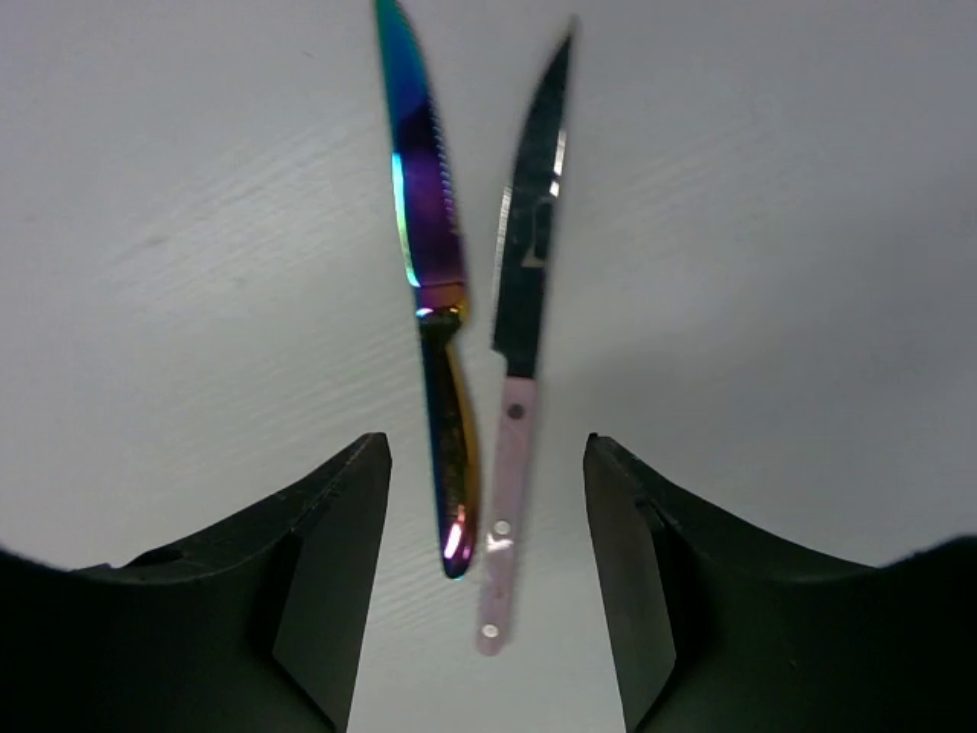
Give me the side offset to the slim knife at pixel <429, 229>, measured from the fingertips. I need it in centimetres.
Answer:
left 2.0 centimetres
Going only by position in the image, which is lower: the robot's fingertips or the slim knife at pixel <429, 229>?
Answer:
the robot's fingertips
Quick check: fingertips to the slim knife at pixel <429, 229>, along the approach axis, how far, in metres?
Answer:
approximately 0.098 metres
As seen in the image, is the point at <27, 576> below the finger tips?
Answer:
yes
